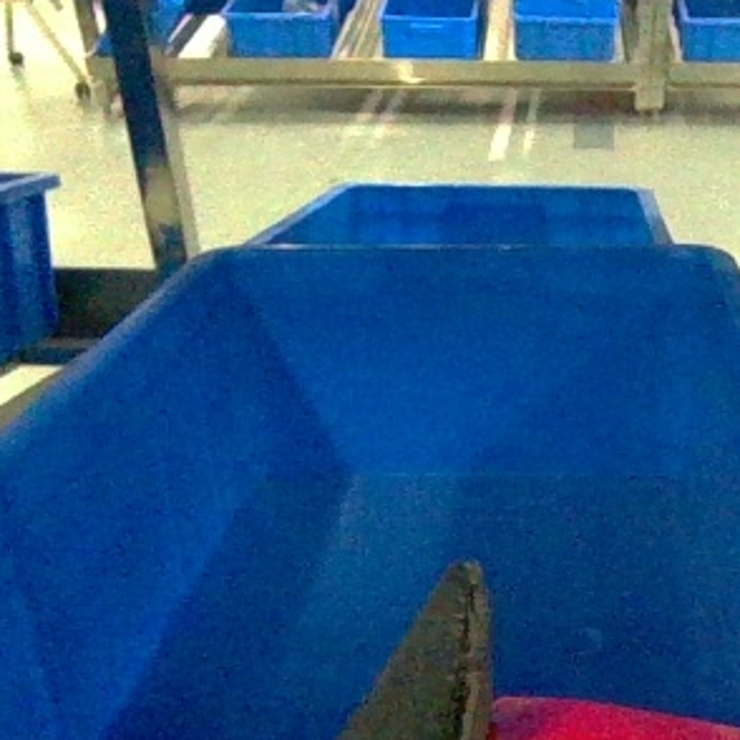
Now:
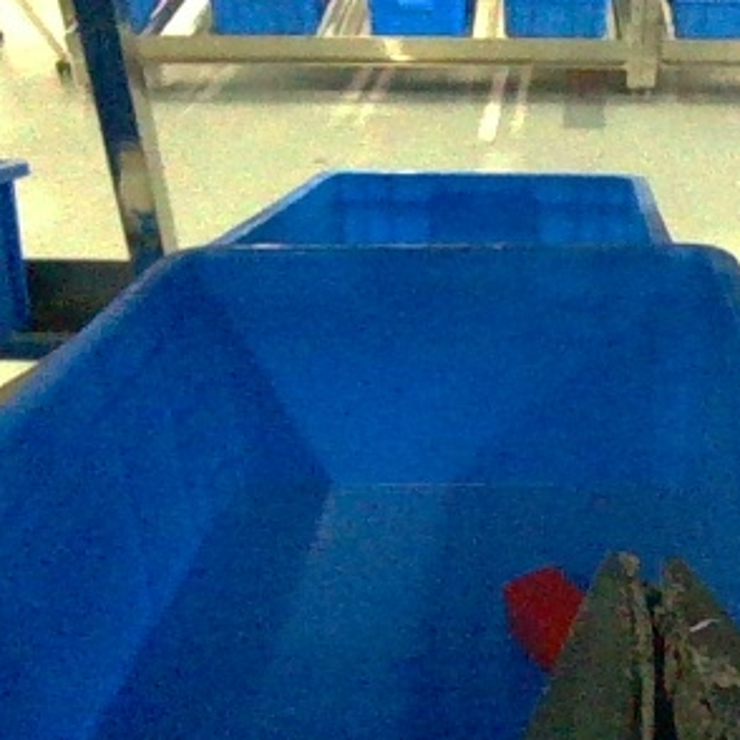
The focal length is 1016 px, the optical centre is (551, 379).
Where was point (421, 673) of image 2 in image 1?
hidden
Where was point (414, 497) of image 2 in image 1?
[429, 486]
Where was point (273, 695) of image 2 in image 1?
[298, 662]
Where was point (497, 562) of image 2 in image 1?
[508, 545]
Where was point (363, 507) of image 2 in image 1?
[381, 494]
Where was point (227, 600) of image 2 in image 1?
[254, 577]
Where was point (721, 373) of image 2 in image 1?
[719, 363]
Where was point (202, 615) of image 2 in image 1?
[231, 590]
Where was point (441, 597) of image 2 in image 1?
hidden
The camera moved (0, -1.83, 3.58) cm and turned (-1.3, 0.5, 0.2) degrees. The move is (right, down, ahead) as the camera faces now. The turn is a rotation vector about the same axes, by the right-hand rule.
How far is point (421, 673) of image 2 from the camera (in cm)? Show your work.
Match in image 1: hidden, so can't triangulate
Depth ~ 50.9 cm
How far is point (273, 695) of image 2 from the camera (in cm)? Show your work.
Match in image 1: (298, 662)
Lens distortion: small
Without the rotation = (298, 662) rotated by (1.3, -0.5, -0.2) degrees = (291, 639)
Disparity in y = 639 - 695 = -56 px
Pixels from centre = 639 - 379 = 260 px
Depth = (focal length * move down - pixels from centre * move ahead) / disparity = (1016 * (-1.83) - 260 * 3.58) / (-56) = (-1859.28 - 930.8) / (-56) = -2790.08 / (-56) = 49.8 cm
